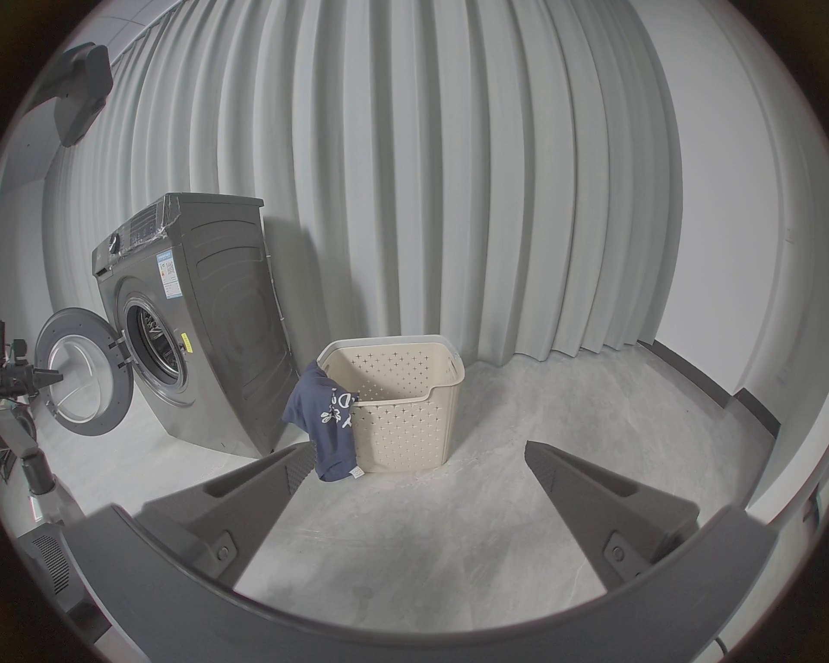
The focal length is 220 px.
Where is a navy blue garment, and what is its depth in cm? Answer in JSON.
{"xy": [317, 406], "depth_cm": 45.4}
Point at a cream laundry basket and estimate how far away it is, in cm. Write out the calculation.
Location: (407, 380)
Edges: (389, 337), (398, 471)
Span in the image = √((398 − 389)² + (471 − 337)²) = 134 px
Physical span ≈ 42.1 cm
Distance = focal length × physical span / span in the image = 220 × 42.1 / 134 = 69.1 cm
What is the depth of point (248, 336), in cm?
61.0
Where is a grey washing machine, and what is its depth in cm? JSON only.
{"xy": [229, 392], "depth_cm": 50.4}
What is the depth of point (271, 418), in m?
0.690
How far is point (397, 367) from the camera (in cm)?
73.9
